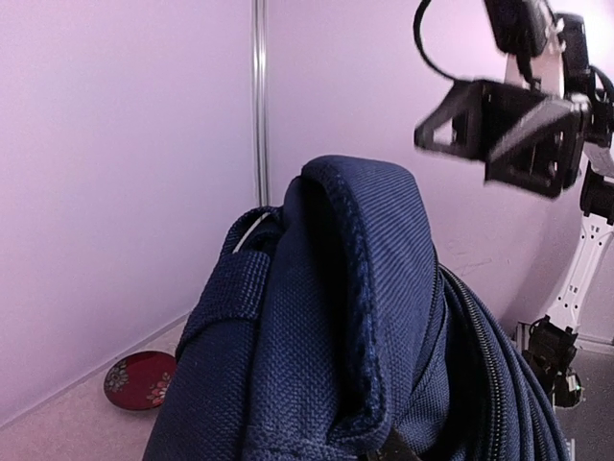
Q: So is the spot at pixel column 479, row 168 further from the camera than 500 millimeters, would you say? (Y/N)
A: Y
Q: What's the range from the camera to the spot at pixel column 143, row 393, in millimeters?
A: I'd say 510 millimeters.
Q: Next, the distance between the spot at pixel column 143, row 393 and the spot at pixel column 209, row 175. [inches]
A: Just about 20.2 inches.
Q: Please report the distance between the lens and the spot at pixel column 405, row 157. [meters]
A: The camera is 0.738 meters from the spot at pixel column 405, row 157.
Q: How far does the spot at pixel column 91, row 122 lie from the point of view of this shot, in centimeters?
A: 50.5 centimeters, roughly.
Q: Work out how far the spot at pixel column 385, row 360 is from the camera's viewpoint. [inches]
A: About 2.5 inches.
